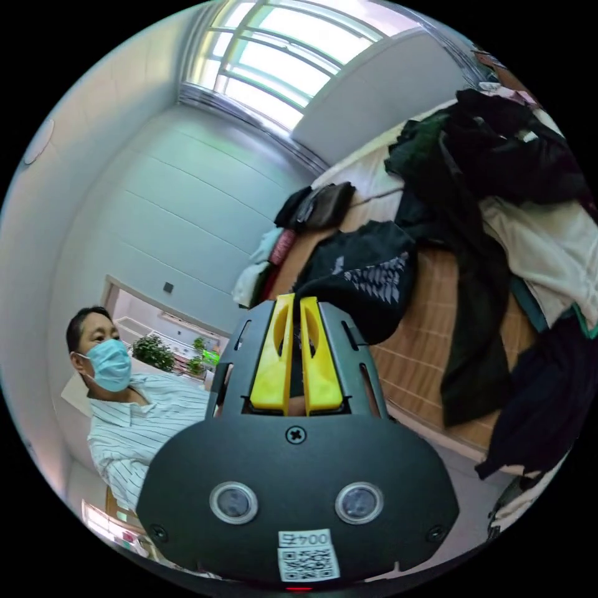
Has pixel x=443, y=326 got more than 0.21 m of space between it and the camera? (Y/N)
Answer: Y
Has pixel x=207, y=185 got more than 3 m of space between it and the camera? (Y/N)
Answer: N
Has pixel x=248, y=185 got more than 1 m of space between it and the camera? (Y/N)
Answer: Y
